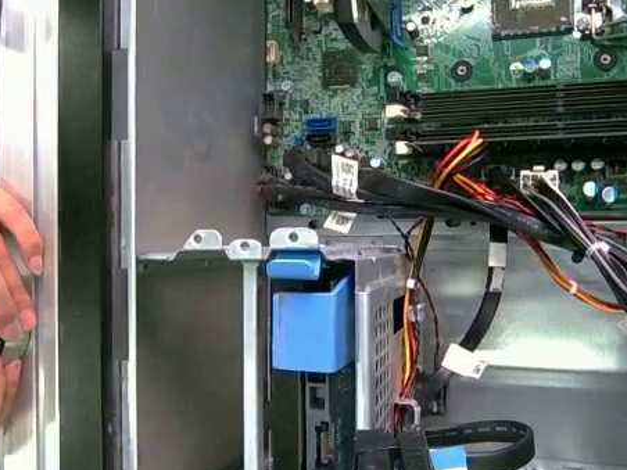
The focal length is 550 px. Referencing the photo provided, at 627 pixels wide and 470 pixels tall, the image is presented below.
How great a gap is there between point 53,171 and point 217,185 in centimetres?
19.2

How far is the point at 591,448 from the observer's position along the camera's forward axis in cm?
29.3

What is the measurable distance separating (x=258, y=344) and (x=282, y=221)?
15.7 cm

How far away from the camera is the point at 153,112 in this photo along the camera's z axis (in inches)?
9.58

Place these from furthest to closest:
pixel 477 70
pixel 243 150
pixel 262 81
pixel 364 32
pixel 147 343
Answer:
pixel 262 81 → pixel 243 150 → pixel 477 70 → pixel 364 32 → pixel 147 343

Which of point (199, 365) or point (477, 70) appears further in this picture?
point (477, 70)

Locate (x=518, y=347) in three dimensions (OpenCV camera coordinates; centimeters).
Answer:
(11.7, 6.4, 30.5)

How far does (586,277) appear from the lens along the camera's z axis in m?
0.291

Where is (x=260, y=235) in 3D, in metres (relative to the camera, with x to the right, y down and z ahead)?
(-0.032, 0.000, 0.338)

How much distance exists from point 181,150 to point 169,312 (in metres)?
0.075

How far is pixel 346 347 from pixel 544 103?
179mm

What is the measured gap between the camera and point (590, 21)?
27.7 centimetres

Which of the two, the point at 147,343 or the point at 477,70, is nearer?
the point at 147,343

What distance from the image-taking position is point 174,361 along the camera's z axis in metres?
0.253

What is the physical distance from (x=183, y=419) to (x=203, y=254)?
0.096 meters

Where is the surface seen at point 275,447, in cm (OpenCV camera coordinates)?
(-1.3, 7.4, 19.2)

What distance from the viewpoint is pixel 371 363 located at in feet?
0.643

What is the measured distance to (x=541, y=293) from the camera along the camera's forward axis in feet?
0.990

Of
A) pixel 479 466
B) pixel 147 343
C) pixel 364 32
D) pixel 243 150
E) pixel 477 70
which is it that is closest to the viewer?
pixel 479 466

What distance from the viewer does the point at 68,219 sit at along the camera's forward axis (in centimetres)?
19.6

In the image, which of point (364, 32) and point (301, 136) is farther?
point (301, 136)

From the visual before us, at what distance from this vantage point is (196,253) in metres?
0.202

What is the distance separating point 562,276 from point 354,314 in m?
0.139
